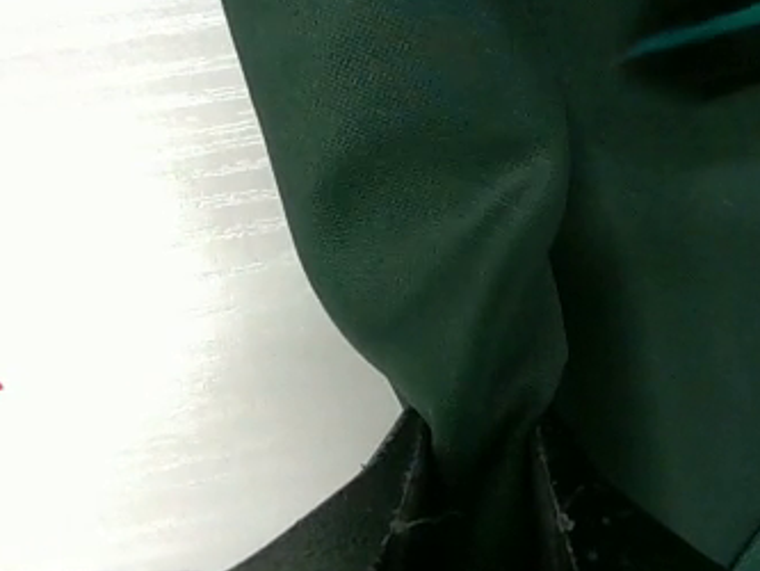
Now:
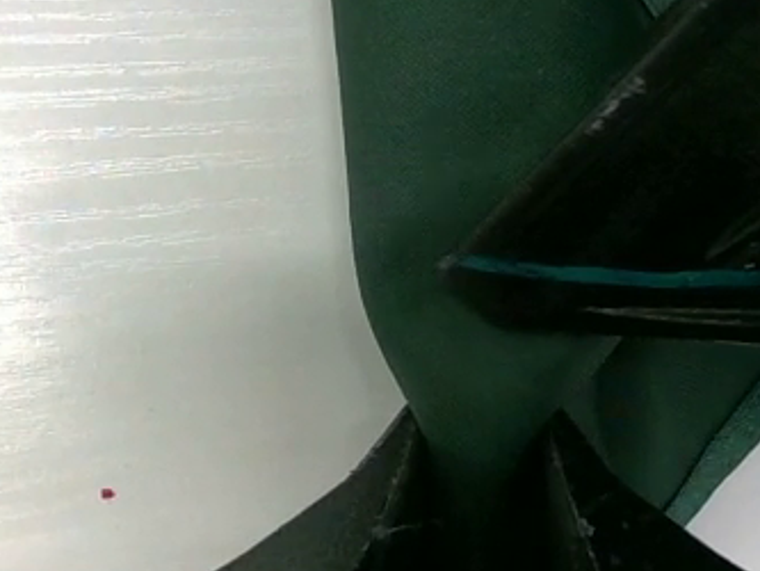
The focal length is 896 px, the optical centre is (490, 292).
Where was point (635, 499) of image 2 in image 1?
on the gripper
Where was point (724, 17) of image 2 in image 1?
moved
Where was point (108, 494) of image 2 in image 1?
out of view
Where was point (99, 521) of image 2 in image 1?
out of view
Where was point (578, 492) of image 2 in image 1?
on the gripper
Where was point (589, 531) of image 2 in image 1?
on the gripper
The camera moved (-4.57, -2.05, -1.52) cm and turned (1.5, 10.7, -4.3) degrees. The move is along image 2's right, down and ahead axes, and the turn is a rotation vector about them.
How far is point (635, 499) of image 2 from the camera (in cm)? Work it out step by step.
In image 1: it moves with the camera, so can't triangulate
Depth ≈ 9.9 cm
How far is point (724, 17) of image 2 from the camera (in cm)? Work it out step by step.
In image 1: it moved, so can't triangulate
Depth ≈ 9.2 cm
